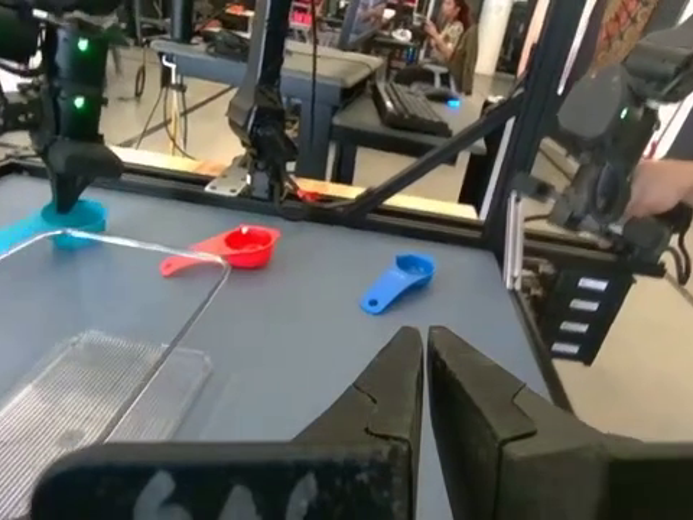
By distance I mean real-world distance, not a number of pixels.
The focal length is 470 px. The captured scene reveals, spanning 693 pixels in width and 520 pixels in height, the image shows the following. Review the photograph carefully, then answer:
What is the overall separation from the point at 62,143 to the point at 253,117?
23.3cm

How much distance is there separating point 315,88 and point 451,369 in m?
1.069

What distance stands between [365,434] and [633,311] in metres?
2.749

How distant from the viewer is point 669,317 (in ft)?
7.714

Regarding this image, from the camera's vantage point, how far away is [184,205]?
70.7cm

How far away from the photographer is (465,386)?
73mm

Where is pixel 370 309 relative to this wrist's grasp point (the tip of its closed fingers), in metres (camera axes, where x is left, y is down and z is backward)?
(-0.009, 0.036, -0.425)

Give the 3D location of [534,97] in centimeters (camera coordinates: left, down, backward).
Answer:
(-25.2, -21.7, -60.9)

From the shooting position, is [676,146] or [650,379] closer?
[676,146]

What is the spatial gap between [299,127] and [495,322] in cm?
73.9

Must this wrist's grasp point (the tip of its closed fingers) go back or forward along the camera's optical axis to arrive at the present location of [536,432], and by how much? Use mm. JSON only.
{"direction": "back", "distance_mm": 50}

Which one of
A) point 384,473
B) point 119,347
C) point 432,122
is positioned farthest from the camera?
point 432,122

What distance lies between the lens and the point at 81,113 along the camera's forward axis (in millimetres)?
502

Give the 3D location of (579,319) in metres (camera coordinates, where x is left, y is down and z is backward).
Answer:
(-0.397, 0.102, -0.765)

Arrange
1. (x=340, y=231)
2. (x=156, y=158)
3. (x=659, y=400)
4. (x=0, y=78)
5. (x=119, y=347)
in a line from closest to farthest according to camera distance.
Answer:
(x=119, y=347)
(x=0, y=78)
(x=340, y=231)
(x=156, y=158)
(x=659, y=400)

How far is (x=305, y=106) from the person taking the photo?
3.555 ft

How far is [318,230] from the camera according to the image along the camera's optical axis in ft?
2.310

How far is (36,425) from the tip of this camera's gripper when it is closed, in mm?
358

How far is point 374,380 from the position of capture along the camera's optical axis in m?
0.076

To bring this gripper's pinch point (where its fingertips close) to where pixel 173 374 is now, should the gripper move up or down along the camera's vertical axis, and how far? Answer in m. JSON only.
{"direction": "down", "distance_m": 0.078}

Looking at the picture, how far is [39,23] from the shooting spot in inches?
18.78

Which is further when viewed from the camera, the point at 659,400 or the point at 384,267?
the point at 659,400

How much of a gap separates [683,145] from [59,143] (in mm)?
729

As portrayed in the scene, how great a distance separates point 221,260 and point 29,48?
277 millimetres

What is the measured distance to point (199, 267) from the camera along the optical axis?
56.6cm

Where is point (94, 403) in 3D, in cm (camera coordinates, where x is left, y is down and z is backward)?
(19.5, 11.2, -37.5)
